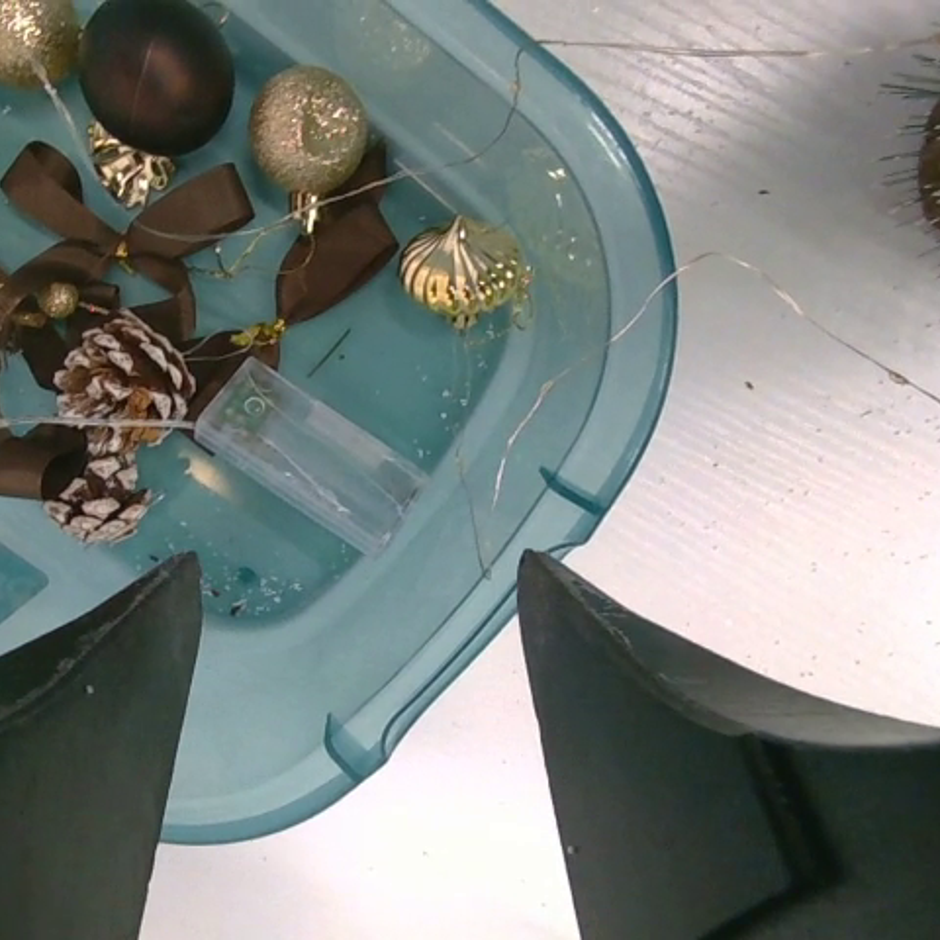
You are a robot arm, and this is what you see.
Question: Tell me which way the gold ball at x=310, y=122 should move sideways to be centred in the frame.
[a] right [b] left
Answer: [a] right

Question: width of the gold ball more than 49 mm?
[a] Yes [b] No
Answer: [b] No

